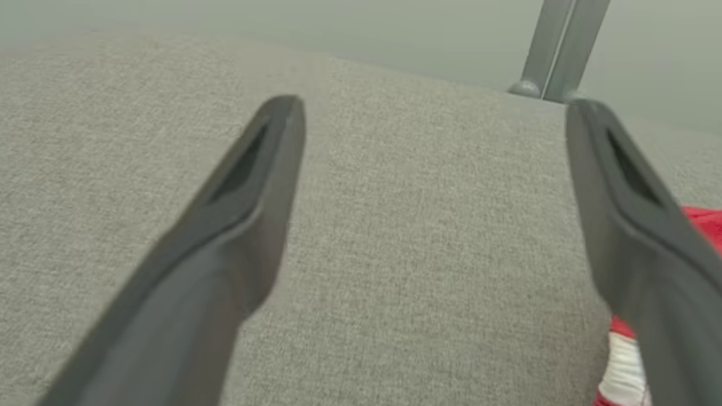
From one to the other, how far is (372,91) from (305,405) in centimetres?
24.5

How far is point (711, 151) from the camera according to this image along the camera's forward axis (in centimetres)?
45.4

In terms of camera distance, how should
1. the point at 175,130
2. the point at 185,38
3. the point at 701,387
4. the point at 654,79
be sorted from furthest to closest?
the point at 654,79 → the point at 185,38 → the point at 175,130 → the point at 701,387

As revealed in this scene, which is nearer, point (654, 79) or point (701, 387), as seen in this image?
point (701, 387)

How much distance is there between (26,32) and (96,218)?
0.659 meters

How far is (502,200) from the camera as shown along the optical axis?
14.17 inches

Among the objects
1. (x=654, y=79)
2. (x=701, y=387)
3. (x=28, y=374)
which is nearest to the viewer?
(x=701, y=387)

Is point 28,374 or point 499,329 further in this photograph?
point 499,329

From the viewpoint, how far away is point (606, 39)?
2.429 feet

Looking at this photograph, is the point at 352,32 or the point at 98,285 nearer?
the point at 98,285

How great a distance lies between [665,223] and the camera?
7.8 cm

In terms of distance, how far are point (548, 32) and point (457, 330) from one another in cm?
55.7

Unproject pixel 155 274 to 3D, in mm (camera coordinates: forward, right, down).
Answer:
(78, -23, 8)

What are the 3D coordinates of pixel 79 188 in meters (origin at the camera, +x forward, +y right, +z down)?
(0.331, -0.136, -0.008)

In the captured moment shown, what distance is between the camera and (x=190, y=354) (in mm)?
73

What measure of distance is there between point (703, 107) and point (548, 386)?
637 mm

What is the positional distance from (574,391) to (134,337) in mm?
235

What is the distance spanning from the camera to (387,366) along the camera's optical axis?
0.270 metres

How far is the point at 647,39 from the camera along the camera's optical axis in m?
0.731

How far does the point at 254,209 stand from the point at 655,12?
75.2 centimetres

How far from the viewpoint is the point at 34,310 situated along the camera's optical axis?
274 millimetres

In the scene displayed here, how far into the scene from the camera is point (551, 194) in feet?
1.217

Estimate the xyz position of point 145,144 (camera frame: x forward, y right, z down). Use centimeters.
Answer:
(36.3, -11.6, -3.3)
